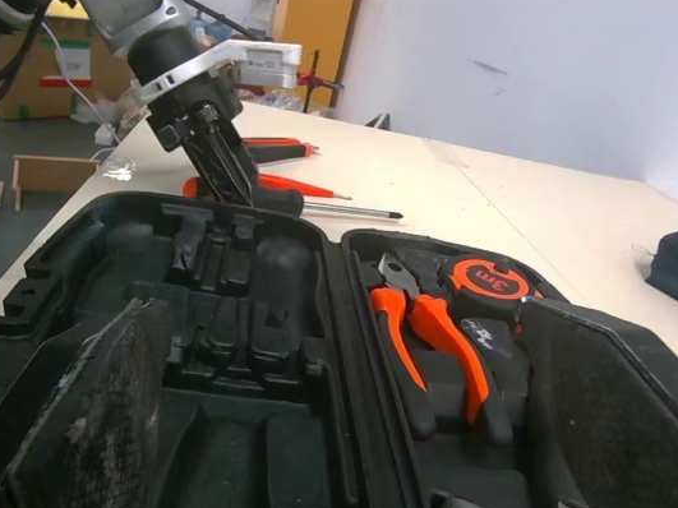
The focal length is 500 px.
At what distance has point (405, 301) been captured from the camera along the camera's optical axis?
0.28 m

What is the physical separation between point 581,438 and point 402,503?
10.2 cm

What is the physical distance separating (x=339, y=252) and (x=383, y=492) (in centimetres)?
16.0

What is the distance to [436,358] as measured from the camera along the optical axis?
0.24m

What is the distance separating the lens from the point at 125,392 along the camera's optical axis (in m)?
0.07

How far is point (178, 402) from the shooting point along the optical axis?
192mm

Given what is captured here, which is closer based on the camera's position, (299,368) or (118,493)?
(118,493)

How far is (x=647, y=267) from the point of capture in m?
0.49

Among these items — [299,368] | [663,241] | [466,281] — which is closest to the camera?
[299,368]

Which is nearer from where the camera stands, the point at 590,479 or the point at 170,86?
the point at 590,479

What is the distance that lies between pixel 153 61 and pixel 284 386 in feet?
0.78

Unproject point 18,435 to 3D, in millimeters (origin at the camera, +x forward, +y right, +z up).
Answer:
(53, -35, -20)

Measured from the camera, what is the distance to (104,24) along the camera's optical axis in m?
0.31

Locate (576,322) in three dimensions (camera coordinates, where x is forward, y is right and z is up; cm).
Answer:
(8.3, 3.8, -1.1)

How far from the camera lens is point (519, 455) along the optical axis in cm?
20.3

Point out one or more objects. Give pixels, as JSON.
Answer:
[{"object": "bright wall", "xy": [568, 42]}]

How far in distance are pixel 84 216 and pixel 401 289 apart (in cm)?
18.0

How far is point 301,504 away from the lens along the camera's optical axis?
0.16 metres
